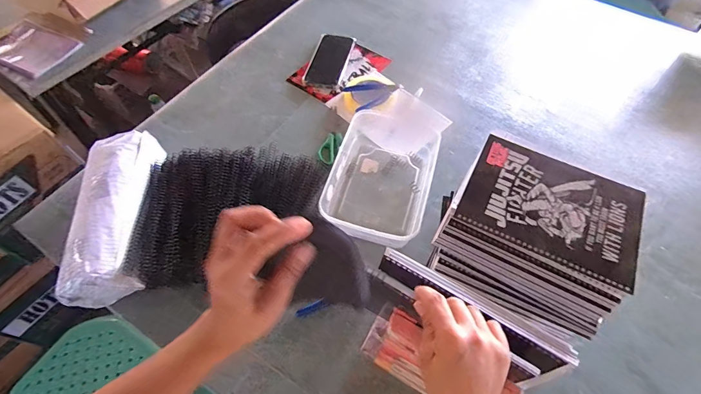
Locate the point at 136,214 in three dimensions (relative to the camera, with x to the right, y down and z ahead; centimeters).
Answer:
(-31.7, 2.5, 55.0)

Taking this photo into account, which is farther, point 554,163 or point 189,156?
point 189,156

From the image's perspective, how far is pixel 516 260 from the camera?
17.37 inches

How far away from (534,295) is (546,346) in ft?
0.356

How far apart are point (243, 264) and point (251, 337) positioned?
6.8cm

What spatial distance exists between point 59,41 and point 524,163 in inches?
55.27

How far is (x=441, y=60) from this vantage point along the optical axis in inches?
34.48

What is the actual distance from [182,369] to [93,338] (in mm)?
663

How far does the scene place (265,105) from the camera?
0.772 meters

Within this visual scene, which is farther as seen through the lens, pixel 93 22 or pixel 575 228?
pixel 93 22

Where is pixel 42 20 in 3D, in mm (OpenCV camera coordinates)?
(-946, -544, 1144)

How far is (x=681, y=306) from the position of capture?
21.71 inches

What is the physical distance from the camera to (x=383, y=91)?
77.6cm

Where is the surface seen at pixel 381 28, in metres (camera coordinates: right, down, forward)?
(0.078, -0.428, 0.946)

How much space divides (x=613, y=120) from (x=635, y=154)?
3.72 inches

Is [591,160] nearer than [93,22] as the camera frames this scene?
Yes

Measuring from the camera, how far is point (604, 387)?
19.56 inches

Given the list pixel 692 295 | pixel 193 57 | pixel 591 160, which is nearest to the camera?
pixel 692 295

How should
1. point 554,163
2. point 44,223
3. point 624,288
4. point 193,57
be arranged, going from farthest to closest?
point 193,57, point 44,223, point 554,163, point 624,288

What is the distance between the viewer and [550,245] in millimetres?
421

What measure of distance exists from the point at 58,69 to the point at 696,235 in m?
1.577

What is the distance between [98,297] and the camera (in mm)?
522

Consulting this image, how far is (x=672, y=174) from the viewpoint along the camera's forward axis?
678 mm
